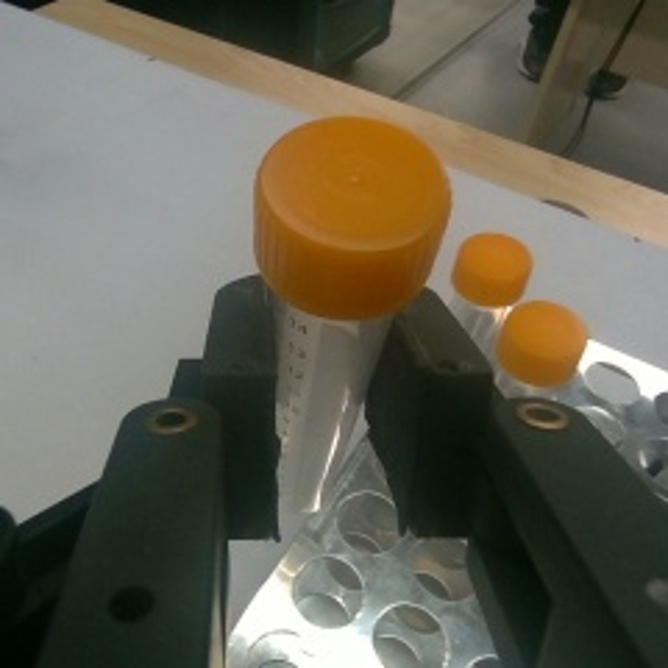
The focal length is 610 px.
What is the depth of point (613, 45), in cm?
126.0
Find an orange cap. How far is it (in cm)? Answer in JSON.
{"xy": [494, 263], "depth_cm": 16.6}
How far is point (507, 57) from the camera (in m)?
2.16
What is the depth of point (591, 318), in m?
0.33
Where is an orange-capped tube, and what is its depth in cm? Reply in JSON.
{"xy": [541, 335], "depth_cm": 14.8}
